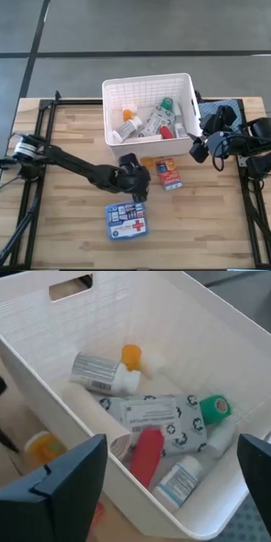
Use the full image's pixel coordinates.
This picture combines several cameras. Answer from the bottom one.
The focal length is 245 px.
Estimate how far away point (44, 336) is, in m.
0.386
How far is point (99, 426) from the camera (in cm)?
35.3
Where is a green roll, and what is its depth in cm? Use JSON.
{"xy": [215, 409], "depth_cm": 44.1}
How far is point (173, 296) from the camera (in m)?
0.430
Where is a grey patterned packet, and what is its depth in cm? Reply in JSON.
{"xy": [157, 418], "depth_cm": 43.2}
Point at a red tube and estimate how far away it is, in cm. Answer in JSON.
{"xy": [145, 455], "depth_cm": 38.4}
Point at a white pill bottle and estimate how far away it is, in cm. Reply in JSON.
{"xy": [97, 372], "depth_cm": 42.3}
